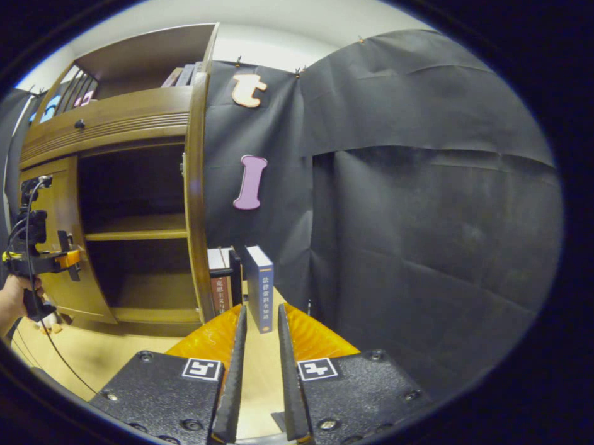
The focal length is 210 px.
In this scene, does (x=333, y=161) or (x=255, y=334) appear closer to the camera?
(x=255, y=334)

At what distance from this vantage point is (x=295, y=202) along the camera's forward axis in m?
1.156

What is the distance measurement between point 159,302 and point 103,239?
1.170 feet

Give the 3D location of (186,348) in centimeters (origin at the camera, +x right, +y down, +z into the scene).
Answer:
(-5.2, 7.3, 7.1)

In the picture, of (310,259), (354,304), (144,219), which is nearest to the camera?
(144,219)

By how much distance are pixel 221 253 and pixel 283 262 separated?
679 mm

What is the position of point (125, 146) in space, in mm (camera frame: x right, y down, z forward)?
(-324, -178, 261)

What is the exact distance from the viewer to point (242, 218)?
1065mm

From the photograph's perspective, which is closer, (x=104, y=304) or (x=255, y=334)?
(x=104, y=304)

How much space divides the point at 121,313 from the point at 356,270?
34.74 inches

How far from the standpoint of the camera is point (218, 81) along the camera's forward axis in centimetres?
80.5

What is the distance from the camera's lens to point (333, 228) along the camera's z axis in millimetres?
976

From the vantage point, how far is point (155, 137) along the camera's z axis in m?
0.283

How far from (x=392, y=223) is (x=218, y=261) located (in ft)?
1.822

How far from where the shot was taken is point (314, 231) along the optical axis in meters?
1.156

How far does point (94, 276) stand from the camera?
0.918 feet

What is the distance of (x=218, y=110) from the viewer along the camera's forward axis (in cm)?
85.3

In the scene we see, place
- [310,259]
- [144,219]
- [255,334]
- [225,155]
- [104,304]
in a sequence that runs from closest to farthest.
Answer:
[104,304] < [144,219] < [255,334] < [225,155] < [310,259]

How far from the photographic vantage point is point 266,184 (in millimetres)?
1070

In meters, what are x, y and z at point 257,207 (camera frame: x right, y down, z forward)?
(-0.215, -0.094, 1.083)

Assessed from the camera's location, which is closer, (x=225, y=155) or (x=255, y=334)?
(x=255, y=334)

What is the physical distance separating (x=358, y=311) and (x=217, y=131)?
117.5 centimetres

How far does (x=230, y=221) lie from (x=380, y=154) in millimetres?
810
